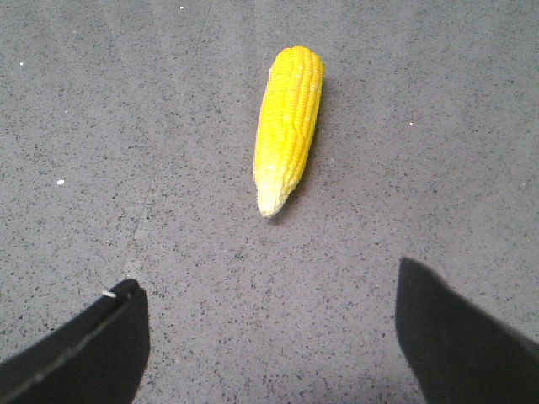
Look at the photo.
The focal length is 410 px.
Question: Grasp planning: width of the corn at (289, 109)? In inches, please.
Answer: Best guess: 2 in.

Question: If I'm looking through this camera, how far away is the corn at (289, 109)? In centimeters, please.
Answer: 34 cm from the camera.

